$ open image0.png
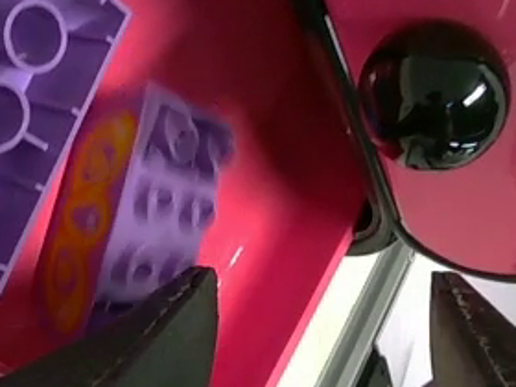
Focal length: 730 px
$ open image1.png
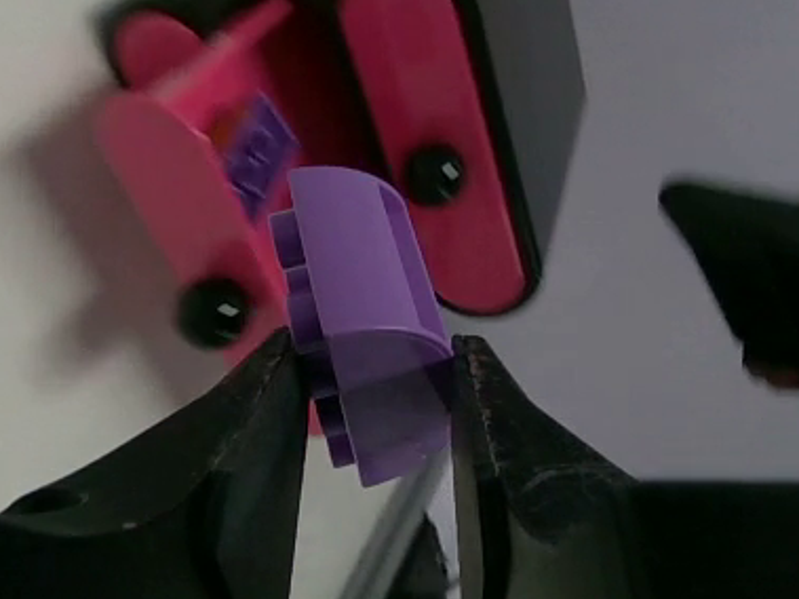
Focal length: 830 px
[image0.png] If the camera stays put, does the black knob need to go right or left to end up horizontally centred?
left
